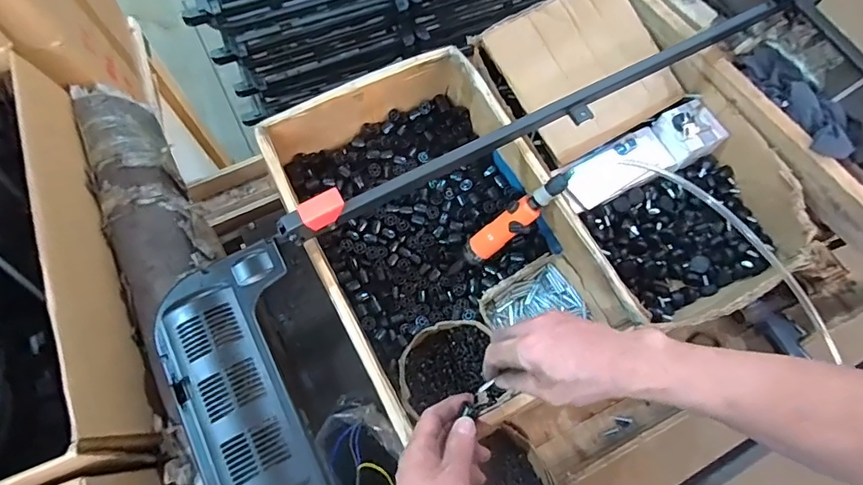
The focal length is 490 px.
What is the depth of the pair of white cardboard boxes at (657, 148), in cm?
81.6
